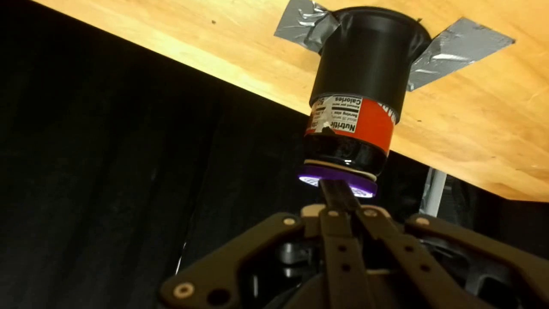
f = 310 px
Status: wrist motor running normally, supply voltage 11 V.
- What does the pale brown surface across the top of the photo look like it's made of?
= It looks like it's made of wood.
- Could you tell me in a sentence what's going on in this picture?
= A dark gripper reaches towards the purple lid of a jar that sits in a black holder stuck to a wooden surface with silver tape.
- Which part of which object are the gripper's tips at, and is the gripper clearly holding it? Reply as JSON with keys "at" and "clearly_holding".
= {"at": "purple lid of a jar", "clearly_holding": false}
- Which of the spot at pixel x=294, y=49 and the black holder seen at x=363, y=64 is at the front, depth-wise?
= black holder seen at x=363, y=64
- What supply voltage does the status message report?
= 11 V
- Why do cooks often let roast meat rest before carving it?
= Resting helps the meat keep more of its juices when it's cut.
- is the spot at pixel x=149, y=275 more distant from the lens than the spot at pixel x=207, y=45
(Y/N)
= Y
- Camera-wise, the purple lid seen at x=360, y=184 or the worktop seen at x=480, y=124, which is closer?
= purple lid
